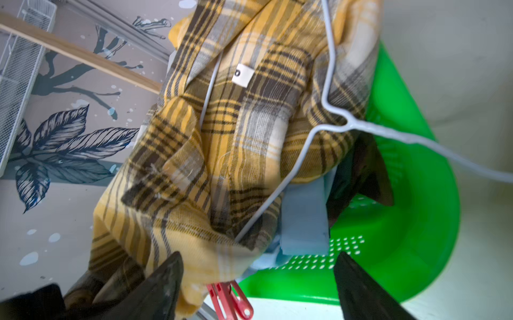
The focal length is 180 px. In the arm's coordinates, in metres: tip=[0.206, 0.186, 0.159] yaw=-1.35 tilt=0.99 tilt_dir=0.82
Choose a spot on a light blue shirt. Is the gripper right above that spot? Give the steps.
Light blue shirt: at (302, 215)
Where the gripper would land: (308, 248)
Error right in the picture ≈ -0.002 m
Error up in the picture ≈ 0.022 m
Picture right, in the arm's axes = (cos(yaw), sin(yaw)) = (cos(-1.35), sin(-1.35)) = (0.219, -0.976)
Picture up, in the arm's axes = (-sin(yaw), cos(yaw)) = (0.976, 0.219)
Move = error right · picture right + error up · picture up = -0.002 · (0.219, -0.976) + 0.022 · (0.976, 0.219) = (0.021, 0.007) m
Goal = tip + move = (0.206, 0.186) + (0.021, 0.007) = (0.227, 0.193) m
Length of the move = √(0.021² + 0.007²) = 0.022 m
Lined up (within 0.02 m)? 0.022 ≥ 0.02, so no
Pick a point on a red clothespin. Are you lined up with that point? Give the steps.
Red clothespin: at (230, 299)
Where the gripper would land: (308, 248)
Error right in the picture ≈ -0.054 m
Error up in the picture ≈ -0.036 m
Picture right, in the arm's axes = (cos(yaw), sin(yaw)) = (cos(-1.35), sin(-1.35)) = (0.219, -0.976)
Picture up, in the arm's axes = (-sin(yaw), cos(yaw)) = (0.976, 0.219)
Move = error right · picture right + error up · picture up = -0.054 · (0.219, -0.976) + (-0.036) · (0.976, 0.219) = (-0.047, 0.045) m
Goal = tip + move = (0.206, 0.186) + (-0.047, 0.045) = (0.159, 0.231) m
Length of the move = √((-0.047)² + 0.045²) = 0.065 m
Lined up (within 0.02 m)? 0.065 ≥ 0.02, so no
